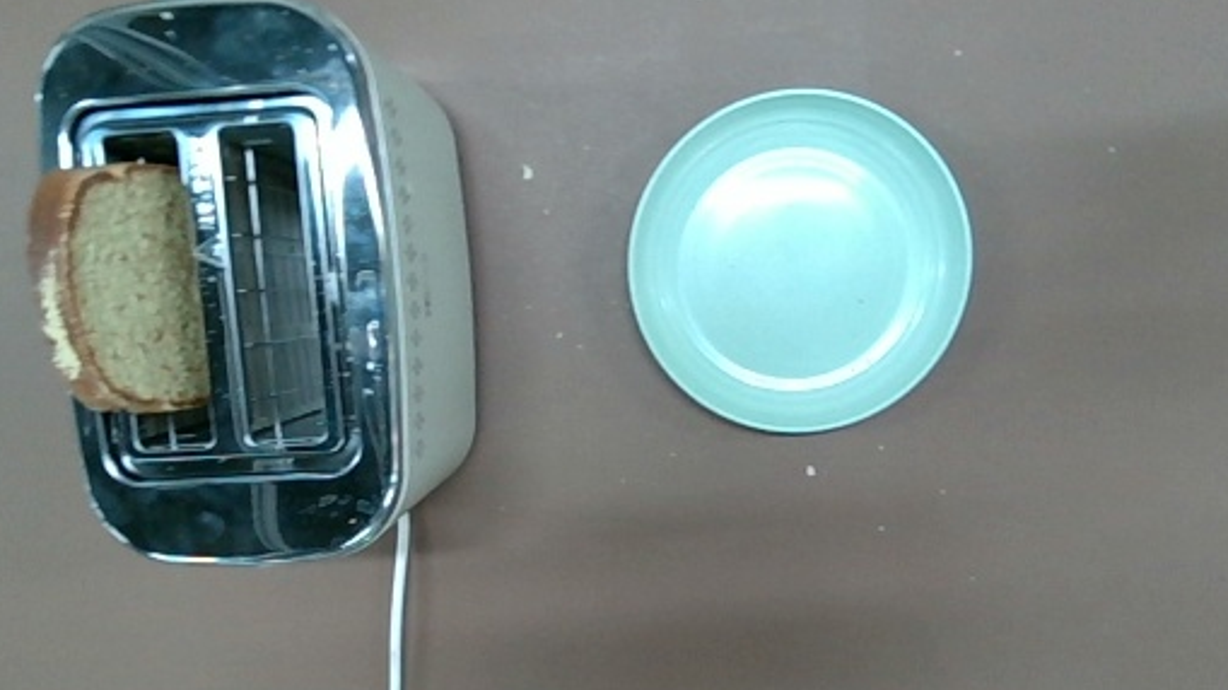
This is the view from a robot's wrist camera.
Width of the mint-green plate please. Report lengths in inches. Tell me briefly.
Answer: Maybe 7.8 inches.
nearer the camera? the toaster or the mint-green plate
Tell me briefly.
Answer: The toaster is in front.
